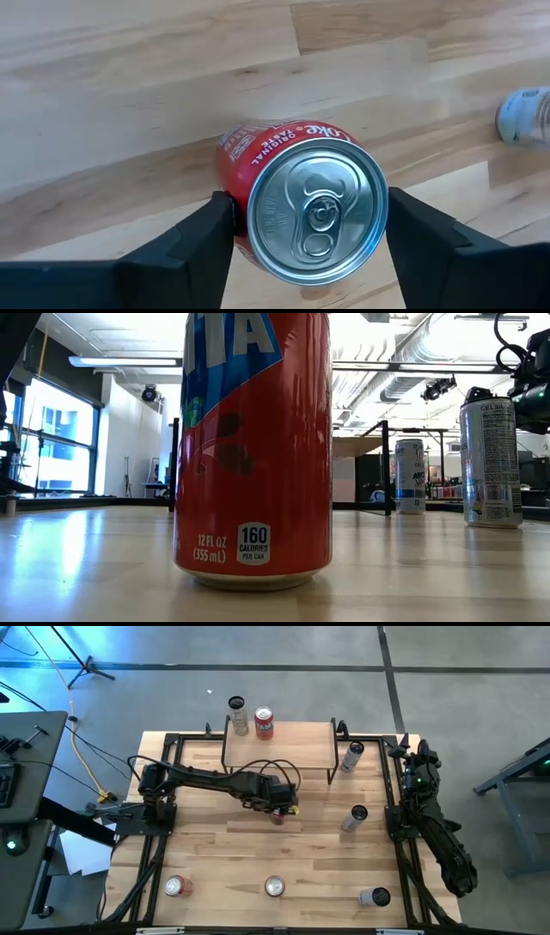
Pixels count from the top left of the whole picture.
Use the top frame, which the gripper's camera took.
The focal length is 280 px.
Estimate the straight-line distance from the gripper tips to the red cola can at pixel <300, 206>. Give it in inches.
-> 0.5 inches
